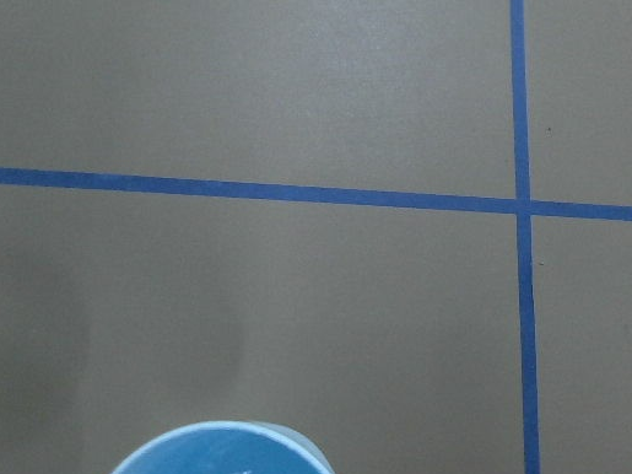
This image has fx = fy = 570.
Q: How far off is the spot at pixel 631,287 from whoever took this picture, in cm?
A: 38.1 centimeters
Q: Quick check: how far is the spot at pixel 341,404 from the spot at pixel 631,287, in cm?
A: 21.1 centimeters
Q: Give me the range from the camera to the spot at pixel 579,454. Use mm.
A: 354 millimeters
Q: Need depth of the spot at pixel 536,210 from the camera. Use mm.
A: 382 millimeters
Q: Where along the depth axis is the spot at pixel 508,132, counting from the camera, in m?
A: 0.390 meters
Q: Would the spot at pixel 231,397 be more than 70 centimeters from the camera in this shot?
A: no
